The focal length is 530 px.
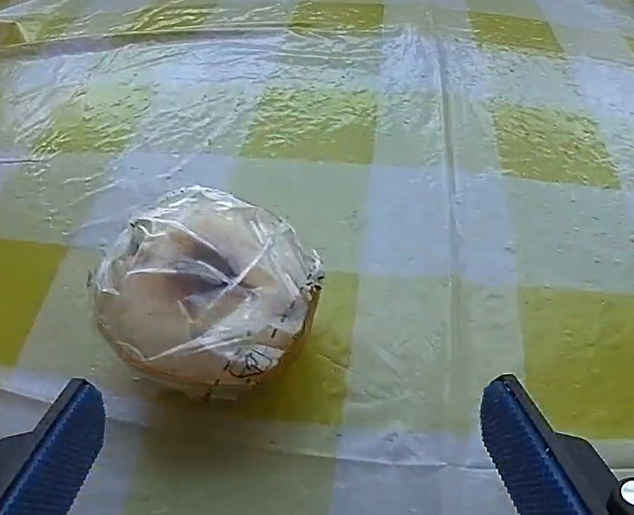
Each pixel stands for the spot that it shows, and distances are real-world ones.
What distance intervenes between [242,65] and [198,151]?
74 millimetres

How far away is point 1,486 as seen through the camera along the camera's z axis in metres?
0.069

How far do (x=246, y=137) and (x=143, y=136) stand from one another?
5.1cm

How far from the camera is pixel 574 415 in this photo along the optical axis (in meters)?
0.144

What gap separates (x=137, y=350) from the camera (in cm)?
13.1

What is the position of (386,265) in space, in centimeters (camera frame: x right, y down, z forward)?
(2.4, 0.3, 18.3)

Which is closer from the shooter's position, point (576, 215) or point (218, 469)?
point (218, 469)

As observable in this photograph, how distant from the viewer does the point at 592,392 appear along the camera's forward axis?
5.82 inches

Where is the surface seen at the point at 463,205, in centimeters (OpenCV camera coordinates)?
(5.7, -2.0, 20.0)

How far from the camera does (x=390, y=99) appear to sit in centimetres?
24.6

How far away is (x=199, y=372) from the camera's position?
0.129m

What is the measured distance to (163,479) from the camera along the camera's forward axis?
13.8cm

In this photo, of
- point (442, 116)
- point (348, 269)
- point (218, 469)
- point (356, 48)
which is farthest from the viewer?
point (356, 48)

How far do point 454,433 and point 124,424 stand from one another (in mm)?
98

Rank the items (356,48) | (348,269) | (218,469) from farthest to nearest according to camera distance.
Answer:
(356,48)
(348,269)
(218,469)

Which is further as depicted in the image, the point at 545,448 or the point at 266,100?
the point at 266,100

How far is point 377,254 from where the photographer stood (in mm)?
186

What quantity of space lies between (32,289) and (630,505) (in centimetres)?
19.8

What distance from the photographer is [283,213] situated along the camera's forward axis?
0.200m

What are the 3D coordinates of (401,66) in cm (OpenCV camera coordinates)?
(4.6, -10.1, 26.6)

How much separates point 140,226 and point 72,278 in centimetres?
5.6

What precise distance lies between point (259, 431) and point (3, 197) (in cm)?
16.6

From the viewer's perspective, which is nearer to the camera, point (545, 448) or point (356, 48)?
point (545, 448)
